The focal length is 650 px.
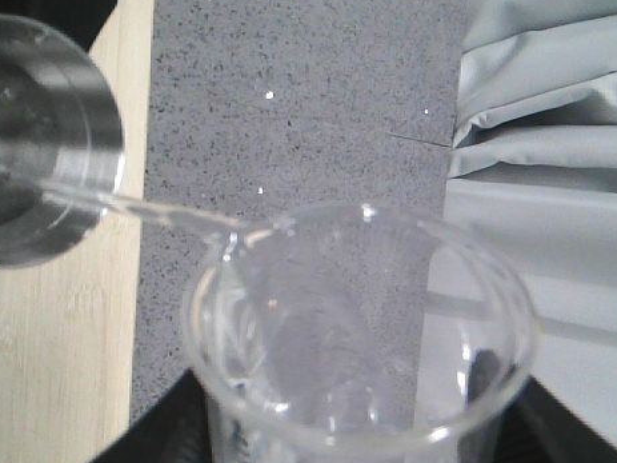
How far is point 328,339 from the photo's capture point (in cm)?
15.4

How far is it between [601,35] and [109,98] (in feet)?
1.468

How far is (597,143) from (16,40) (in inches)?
17.31

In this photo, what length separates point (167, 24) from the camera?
0.336 metres

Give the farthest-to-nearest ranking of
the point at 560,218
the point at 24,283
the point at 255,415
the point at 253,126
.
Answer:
the point at 560,218 → the point at 253,126 → the point at 24,283 → the point at 255,415

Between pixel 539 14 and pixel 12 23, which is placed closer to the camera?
pixel 12 23

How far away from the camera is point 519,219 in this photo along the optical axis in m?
0.527

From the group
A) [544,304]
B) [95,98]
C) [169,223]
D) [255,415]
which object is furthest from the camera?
[544,304]

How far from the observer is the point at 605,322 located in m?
0.515

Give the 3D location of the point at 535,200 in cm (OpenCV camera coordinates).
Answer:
(18.2, -2.5, 51.2)

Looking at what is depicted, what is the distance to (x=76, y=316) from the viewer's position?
0.299 m

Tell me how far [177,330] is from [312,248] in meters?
0.203

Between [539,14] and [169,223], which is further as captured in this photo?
[539,14]

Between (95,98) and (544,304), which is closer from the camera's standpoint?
(95,98)

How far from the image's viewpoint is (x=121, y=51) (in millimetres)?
299

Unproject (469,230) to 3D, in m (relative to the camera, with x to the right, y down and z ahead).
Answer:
(0.142, -0.001, 0.567)

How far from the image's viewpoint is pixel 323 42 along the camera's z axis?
42.7cm

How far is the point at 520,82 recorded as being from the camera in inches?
20.48

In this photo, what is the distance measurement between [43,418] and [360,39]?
30.8 centimetres

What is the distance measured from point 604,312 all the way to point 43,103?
1.589ft

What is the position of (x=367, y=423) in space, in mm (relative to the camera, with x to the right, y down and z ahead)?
(12, 40, 137)

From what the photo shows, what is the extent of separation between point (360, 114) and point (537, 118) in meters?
0.155

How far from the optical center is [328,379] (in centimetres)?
14.5
